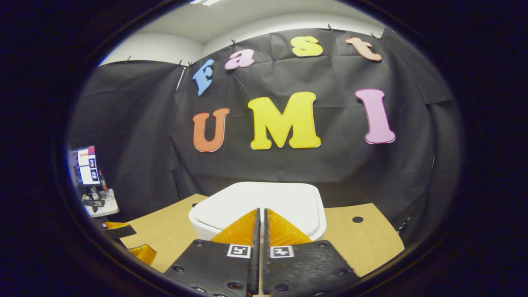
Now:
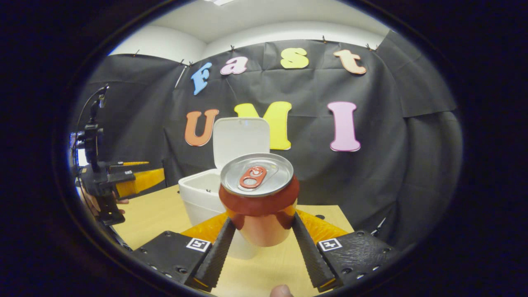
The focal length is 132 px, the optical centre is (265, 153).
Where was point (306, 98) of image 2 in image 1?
[330, 87]
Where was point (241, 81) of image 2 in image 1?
[250, 73]
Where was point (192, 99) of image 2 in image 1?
[196, 100]
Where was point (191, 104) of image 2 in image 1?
[196, 105]
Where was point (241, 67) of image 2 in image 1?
[248, 60]
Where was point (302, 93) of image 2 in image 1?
[324, 82]
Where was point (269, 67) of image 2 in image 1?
[280, 57]
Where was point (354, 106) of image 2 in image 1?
[382, 93]
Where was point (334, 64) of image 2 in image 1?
[349, 51]
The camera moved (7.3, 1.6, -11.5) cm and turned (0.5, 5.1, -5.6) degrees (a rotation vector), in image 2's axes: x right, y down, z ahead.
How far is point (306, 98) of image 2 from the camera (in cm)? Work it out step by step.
In image 1: (330, 87)
Lens distortion: too large to triangulate
Depth by eye ≈ 66.1 cm
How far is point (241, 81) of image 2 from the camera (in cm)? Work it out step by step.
In image 1: (250, 73)
Lens distortion: too large to triangulate
Depth by eye ≈ 77.9 cm
